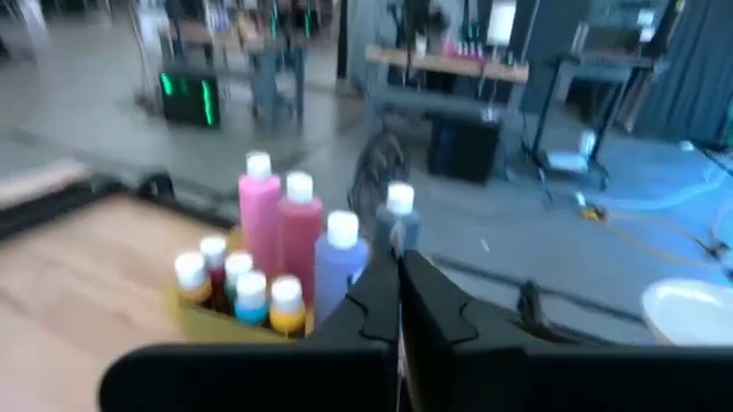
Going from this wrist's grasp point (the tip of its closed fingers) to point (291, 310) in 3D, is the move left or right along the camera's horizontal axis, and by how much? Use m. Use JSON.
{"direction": "left", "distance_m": 0.078}

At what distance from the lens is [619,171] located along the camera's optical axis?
3331mm

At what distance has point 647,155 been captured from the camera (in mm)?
3789

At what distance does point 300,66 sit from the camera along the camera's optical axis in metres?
3.66

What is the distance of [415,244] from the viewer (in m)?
0.41

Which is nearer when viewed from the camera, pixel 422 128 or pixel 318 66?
pixel 422 128

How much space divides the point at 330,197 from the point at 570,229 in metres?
1.57

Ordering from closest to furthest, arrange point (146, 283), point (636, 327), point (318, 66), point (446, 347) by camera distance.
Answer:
point (446, 347)
point (146, 283)
point (636, 327)
point (318, 66)

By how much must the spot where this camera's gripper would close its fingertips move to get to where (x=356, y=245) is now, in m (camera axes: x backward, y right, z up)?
(-0.228, -0.018, -0.020)

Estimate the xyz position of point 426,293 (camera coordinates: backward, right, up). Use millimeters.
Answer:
(-77, 13, -19)

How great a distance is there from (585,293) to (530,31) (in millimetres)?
2005

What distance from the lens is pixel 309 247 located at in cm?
41.2

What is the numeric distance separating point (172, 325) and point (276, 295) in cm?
17.0

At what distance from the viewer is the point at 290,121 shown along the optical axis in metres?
3.87

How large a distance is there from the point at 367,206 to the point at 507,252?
83.1 centimetres

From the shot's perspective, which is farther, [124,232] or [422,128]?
[422,128]

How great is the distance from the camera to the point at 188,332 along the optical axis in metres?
0.38

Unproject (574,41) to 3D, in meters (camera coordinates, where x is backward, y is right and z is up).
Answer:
(-2.722, 1.545, 1.192)

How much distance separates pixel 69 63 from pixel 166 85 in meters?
3.01

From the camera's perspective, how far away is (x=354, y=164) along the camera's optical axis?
304.5cm

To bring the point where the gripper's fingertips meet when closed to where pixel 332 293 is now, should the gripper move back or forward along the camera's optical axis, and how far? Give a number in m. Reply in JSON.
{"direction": "forward", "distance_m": 0.233}

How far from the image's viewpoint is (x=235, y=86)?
395.0cm

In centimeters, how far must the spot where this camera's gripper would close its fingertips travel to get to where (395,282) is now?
2.7

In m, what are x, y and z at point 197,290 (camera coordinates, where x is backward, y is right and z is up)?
(-0.363, -0.164, -0.085)

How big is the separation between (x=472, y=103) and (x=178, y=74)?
258.2cm

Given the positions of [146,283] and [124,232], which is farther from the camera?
[124,232]

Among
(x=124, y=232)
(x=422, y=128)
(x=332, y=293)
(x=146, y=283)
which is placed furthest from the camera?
(x=422, y=128)
